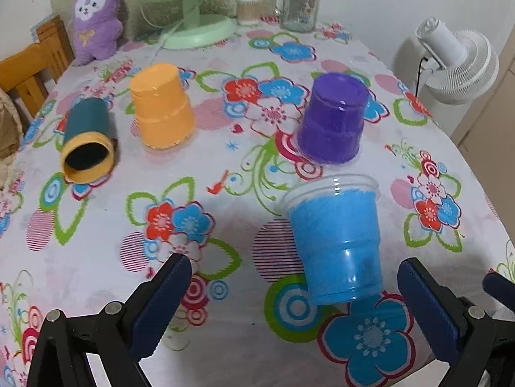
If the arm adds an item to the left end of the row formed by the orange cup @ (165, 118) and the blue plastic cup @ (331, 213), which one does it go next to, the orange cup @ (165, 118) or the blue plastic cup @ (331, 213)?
The orange cup
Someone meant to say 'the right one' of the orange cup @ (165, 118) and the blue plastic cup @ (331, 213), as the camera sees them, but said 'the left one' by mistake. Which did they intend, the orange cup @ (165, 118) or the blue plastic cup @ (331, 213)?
The blue plastic cup
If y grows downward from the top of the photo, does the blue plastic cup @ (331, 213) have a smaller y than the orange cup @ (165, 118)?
No
